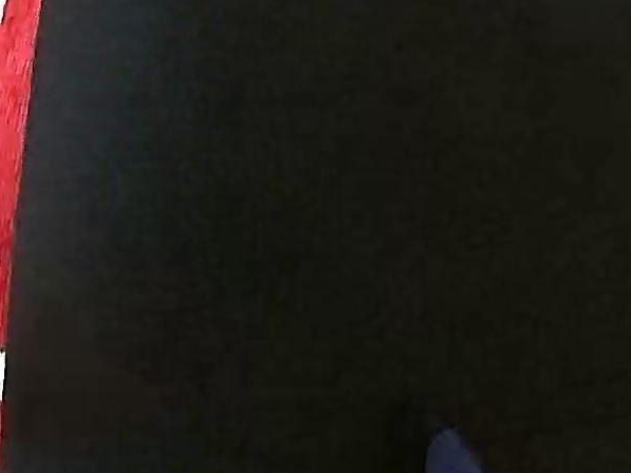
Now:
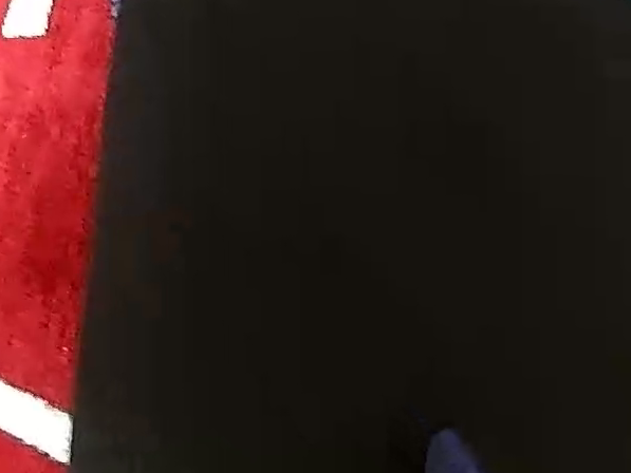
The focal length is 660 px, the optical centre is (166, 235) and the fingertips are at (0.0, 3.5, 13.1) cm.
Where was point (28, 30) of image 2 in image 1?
out of view
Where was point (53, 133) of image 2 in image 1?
[7, 109]
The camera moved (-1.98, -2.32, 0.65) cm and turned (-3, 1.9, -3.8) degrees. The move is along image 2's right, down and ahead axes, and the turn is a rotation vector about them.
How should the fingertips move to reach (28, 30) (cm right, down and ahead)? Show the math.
Same point in image 1: out of view, so can't triangulate
Estimated depth ≈ 19.9 cm
Right of the camera ≈ -4.4 cm
Down from the camera ≈ -6.5 cm
Offset = (right, down, depth) - fingertips = (-4.4, -6.5, 19.9) - (0.0, 3.5, 13.1) = (-4.4, -10.0, 6.8) cm
Is that point where the fingertips would close? no
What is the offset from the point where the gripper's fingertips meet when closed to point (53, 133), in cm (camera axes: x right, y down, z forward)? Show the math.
Same point in image 1: (7, 109)
Lens distortion: small
Without the rotation = (7, 109) rotated by (3, -1.9, 3.8) degrees = (-8, 60)
Shift in y = 60 - 133 = -73 px
Pixels from centre = 60 - 235 = -175 px
Depth = (focal length * move down - pixels from centre * move ahead) / shift = (660 * (-2.32) - (-175) * 0.65) / (-73) = (-1531.2 - (-113.75)) / (-73) = -1417.45 / (-73) = 19.4 cm
Right of the camera = (x - centre x) * depth / focal length = (53 - 166) * 19.4 / 660 = -3.3 cm
Down from the camera = (y - centre y) * depth / focal length = (133 - 235) * 19.4 / 660 = -3.0 cm
Offset = (right, down, depth) - fingertips = (-3.3, -3.0, 19.4) - (0.0, 3.5, 13.1) = (-3.3, -6.5, 6.3) cm
Is that point where the fingertips would close? no
